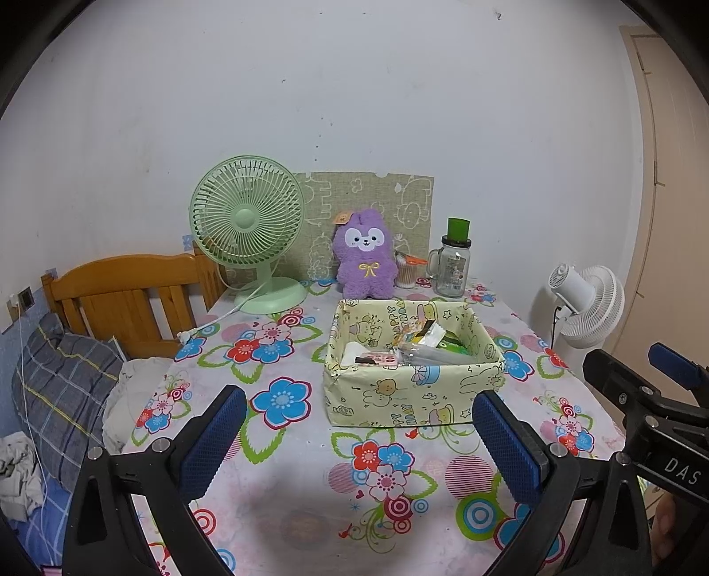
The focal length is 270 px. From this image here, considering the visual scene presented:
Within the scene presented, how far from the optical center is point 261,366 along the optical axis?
0.394 metres

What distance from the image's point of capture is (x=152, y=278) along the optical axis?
2.046ft

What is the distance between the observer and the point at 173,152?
50.8cm

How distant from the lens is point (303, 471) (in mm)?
248

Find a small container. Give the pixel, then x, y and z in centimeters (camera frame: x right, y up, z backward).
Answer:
(405, 272), at (11.6, 9.1, -65.5)

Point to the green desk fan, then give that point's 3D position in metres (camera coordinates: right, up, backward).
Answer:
(248, 223), at (-0.184, 0.146, -0.421)

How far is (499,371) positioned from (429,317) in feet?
0.495

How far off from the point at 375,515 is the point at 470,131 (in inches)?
31.86

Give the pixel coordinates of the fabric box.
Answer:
(412, 361)

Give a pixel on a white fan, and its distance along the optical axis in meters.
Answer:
[584,306], 0.620 meters

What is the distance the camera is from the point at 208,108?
47.1 cm

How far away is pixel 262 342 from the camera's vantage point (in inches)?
18.08

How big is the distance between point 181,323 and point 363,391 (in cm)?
69.3

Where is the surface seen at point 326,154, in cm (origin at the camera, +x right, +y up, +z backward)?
(-7.4, 37.2, -57.8)

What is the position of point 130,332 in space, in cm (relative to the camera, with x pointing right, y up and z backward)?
(-77.4, -7.6, -69.1)

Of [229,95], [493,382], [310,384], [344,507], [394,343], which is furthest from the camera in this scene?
[229,95]

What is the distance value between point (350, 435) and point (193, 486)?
0.253 metres

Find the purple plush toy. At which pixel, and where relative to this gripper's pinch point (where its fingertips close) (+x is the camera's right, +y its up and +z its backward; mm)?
(366, 254), offset (19, 154, -457)

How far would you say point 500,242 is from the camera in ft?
2.356

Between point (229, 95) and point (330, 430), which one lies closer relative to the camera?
point (330, 430)

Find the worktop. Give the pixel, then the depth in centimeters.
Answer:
[284,500], 21.4 centimeters

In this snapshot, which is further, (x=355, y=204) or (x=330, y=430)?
(x=355, y=204)

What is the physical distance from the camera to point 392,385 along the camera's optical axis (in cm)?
25.7
